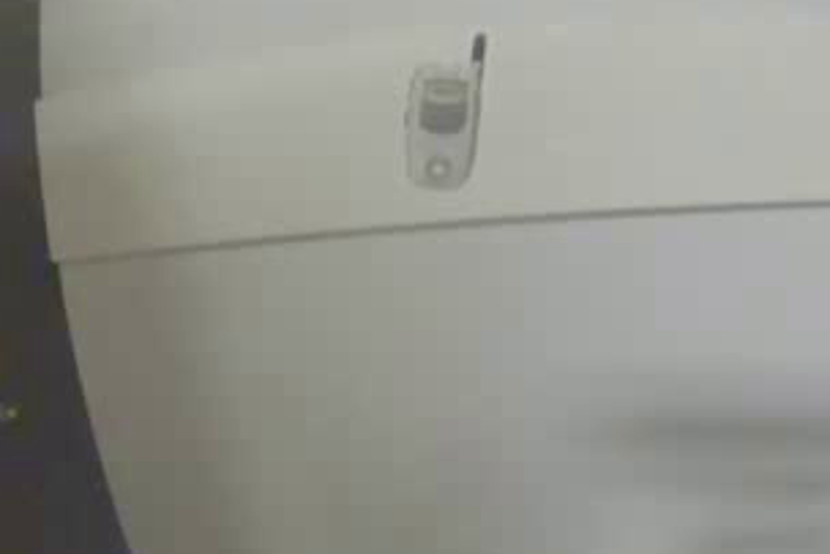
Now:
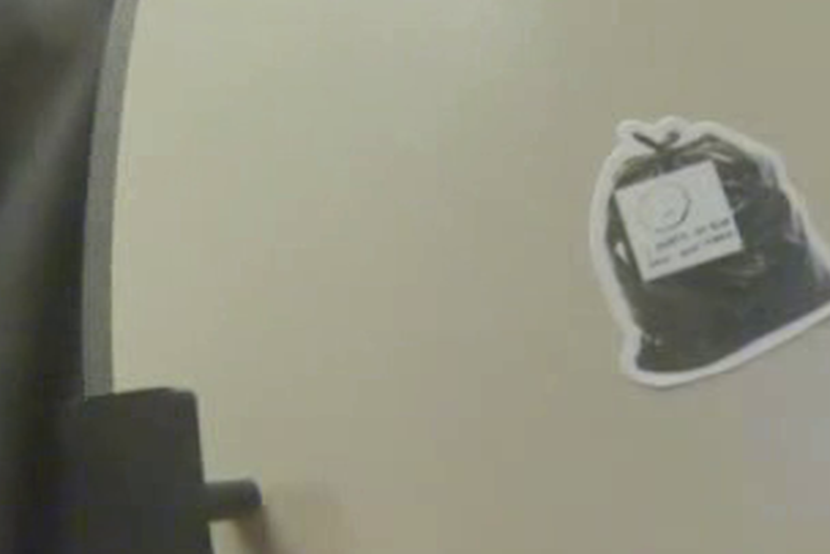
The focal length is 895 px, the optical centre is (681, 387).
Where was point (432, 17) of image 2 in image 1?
out of view
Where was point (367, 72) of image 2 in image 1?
out of view
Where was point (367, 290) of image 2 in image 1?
out of view
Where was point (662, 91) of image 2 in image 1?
out of view
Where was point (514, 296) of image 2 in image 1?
out of view
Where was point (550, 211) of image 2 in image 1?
out of view
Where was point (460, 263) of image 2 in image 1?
out of view
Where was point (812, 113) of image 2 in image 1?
out of view
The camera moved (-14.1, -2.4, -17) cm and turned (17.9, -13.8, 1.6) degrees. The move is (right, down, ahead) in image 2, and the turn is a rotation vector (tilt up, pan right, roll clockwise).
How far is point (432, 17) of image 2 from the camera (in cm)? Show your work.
Match in image 1: out of view, so can't triangulate
Estimated depth ≈ 18.6 cm
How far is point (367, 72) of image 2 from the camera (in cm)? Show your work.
Match in image 1: out of view, so can't triangulate
Estimated depth ≈ 18.8 cm
